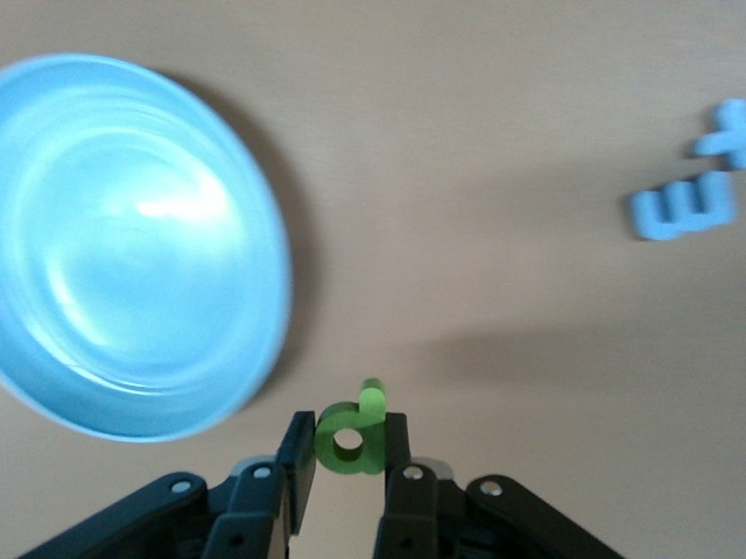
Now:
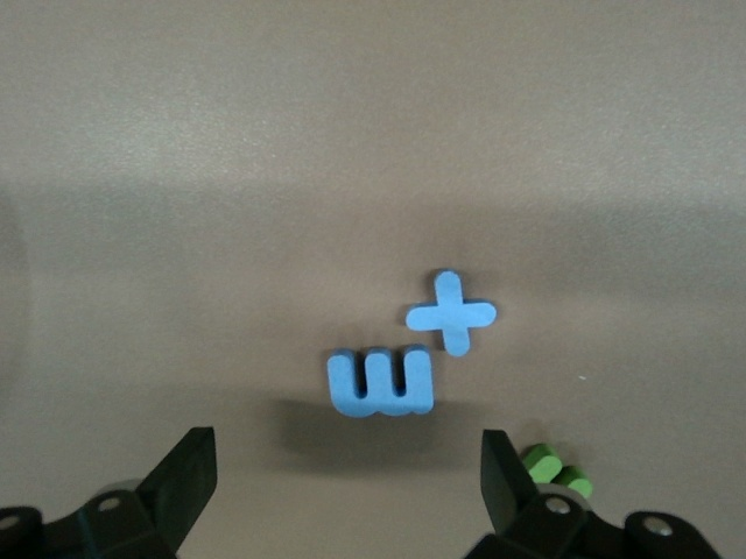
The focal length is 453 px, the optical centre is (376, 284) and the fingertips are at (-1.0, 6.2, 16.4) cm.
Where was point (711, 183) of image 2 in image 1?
out of view
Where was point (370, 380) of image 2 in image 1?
[676, 206]
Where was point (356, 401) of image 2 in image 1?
[667, 226]
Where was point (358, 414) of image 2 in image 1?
[668, 236]
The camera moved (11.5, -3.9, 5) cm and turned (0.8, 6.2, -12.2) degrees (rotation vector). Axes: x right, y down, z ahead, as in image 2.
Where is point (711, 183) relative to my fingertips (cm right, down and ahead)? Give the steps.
Match in image 1: out of view, so can't triangulate
Depth ≈ 14.5 cm
Right of the camera = (x − centre x) × depth / focal length = (711 − 376) × 14.5 / 453 = 10.7 cm
Down from the camera = (y − centre y) × depth / focal length = (183 − 284) × 14.5 / 453 = -3.2 cm
Offset = (right, down, depth) − fingertips = (10.7, -3.2, 14.5) − (-1.0, 6.2, 16.4) = (11.7, -9.4, -1.9) cm
Between the fingers? no
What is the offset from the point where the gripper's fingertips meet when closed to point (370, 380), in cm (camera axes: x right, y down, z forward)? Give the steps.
Match in image 1: (676, 206)
Lens distortion: small
Without the rotation = (676, 206) rotated by (-0.8, -6.2, 12.2) degrees = (618, 273)
Disparity in x = 618 − 370 = 248 px
Pixels from centre = 618 − 376 = 242 px
Depth = (focal length × move right − pixels from centre × move ahead) / disparity = (453 × 11.5 − 242 × 5) / 248 = (5209.5 − 1210) / 248 = 3999.5 / 248 = 16.1 cm
Right of the camera = (x − centre x) × depth / focal length = (370 − 376) × 16.1 / 453 = -0.2 cm
Down from the camera = (y − centre y) × depth / focal length = (380 − 284) × 16.1 / 453 = 3.4 cm
Offset = (right, down, depth) − fingertips = (-0.2, 3.4, 16.1) − (-1.0, 6.2, 16.4) = (0.8, -2.8, -0.3) cm
Between the fingers? no
